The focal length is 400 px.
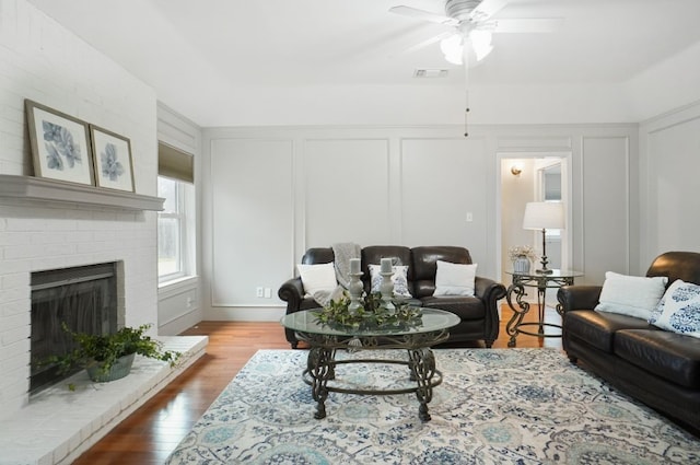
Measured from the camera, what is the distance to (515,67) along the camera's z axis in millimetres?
3900

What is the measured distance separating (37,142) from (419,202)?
370 centimetres

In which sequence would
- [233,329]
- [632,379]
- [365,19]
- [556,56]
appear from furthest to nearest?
[233,329] > [556,56] > [365,19] > [632,379]

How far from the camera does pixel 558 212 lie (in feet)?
13.0

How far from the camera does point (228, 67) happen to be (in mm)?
3887

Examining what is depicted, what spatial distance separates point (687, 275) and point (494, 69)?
2.42 metres

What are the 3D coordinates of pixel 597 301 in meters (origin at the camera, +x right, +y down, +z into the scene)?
(2.05, 0.57, 3.30)

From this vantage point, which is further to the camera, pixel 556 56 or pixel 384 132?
pixel 384 132

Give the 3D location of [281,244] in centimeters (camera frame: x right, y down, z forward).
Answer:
(-84, 15, 489)

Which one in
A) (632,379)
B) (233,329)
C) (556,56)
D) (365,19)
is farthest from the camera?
(233,329)

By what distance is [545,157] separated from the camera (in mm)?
4875

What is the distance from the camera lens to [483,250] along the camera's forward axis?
4.85 meters

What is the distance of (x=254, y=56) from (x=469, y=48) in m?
1.93

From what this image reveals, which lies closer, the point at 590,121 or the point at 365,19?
the point at 365,19

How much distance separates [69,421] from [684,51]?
5313 mm

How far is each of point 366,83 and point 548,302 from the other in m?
3.87

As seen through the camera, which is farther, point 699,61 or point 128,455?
point 699,61

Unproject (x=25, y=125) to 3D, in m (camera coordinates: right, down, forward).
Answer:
(-1.83, -0.60, 2.24)

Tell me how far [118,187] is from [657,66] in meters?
4.96

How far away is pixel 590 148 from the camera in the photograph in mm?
4836

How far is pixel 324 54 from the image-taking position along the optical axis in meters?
3.60

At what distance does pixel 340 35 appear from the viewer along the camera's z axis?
10.6 ft

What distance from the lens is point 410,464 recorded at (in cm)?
192
